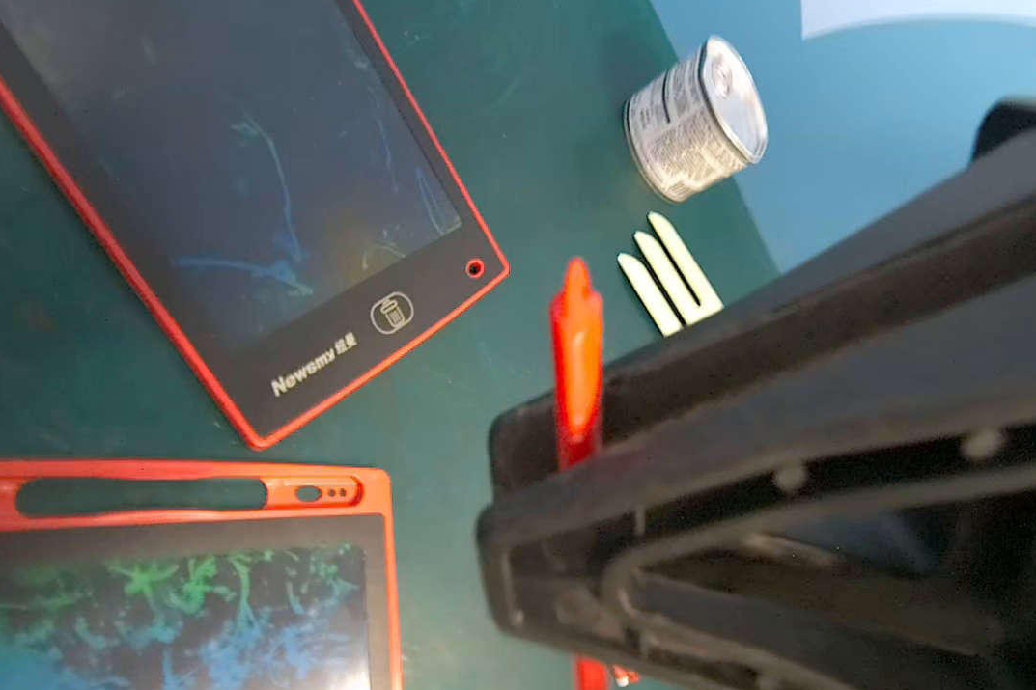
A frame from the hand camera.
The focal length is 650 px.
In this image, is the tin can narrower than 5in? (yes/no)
Yes
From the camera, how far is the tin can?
It's roughly 14.8in from the lens.
